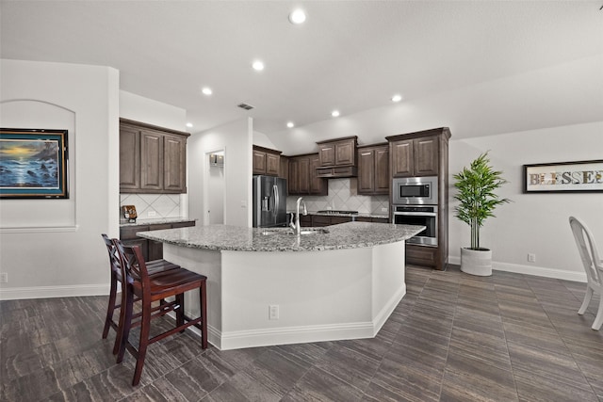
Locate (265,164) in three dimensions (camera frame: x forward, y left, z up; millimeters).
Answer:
(5605, 838, 848)

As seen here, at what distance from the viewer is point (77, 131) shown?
9.83 ft

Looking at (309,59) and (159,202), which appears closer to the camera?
(309,59)

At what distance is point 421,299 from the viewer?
2.92 m

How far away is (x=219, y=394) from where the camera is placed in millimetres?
1497

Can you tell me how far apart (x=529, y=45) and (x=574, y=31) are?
31 centimetres

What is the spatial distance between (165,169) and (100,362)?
2.95 metres

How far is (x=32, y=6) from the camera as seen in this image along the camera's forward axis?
2.13 meters

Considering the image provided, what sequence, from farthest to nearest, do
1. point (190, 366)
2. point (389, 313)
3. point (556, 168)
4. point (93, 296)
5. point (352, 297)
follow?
point (556, 168) → point (93, 296) → point (389, 313) → point (352, 297) → point (190, 366)

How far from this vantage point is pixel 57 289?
9.74 ft

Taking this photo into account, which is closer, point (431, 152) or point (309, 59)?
point (309, 59)

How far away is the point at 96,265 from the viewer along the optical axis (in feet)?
10.1

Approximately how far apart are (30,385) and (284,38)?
3.37m

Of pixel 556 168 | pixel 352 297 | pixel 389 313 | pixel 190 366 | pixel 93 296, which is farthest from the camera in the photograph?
pixel 556 168

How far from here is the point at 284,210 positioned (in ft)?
18.6

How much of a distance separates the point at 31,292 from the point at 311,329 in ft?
11.3

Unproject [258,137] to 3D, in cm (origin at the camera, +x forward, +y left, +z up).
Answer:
(609, 107, 158)

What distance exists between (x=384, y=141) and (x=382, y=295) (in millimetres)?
3405

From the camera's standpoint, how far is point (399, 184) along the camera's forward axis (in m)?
4.41

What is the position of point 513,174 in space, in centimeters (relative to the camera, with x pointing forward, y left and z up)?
(401, -351, 44)

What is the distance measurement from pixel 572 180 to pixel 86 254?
681 centimetres

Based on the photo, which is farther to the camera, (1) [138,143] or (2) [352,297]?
(1) [138,143]

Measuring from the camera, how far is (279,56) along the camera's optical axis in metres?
2.76
